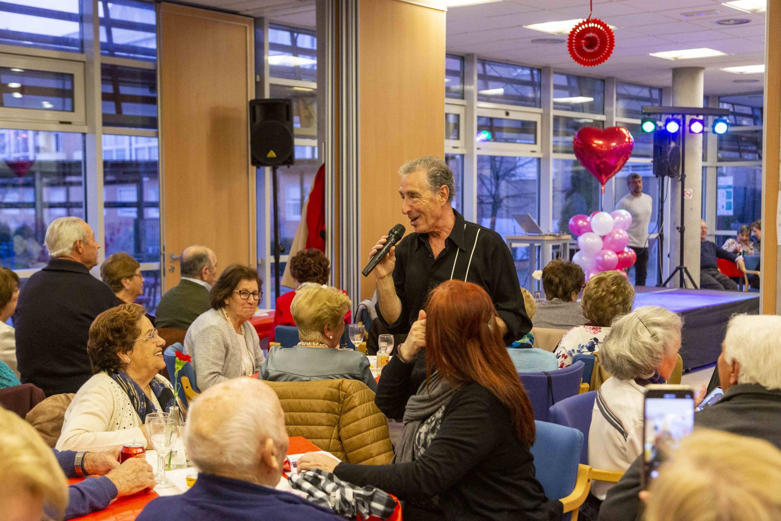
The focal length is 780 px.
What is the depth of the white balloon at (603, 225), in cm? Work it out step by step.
Edges: (602, 211), (602, 236)
Actual size ≈ 30.5 cm
Apparent size = 236 - 211 = 25 px
Distance from the camera = focal length * actual size / apparent size = 780 * 30.5 / 25 = 951.6 cm
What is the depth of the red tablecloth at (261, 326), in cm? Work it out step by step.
Edges: (260, 309), (260, 340)
Actual size ≈ 26.8 cm
Apparent size = 340 - 309 = 31 px
Distance from the camera = focal length * actual size / apparent size = 780 * 26.8 / 31 = 674.3 cm
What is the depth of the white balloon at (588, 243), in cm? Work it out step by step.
Edges: (577, 243), (602, 243)
Actual size ≈ 30.9 cm
Apparent size = 602 - 577 = 25 px
Distance from the camera = focal length * actual size / apparent size = 780 * 30.9 / 25 = 964.1 cm
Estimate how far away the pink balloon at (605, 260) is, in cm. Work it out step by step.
Edges: (595, 260), (618, 260)
Actual size ≈ 28.4 cm
Apparent size = 618 - 595 = 23 px
Distance from the camera = focal length * actual size / apparent size = 780 * 28.4 / 23 = 963.1 cm
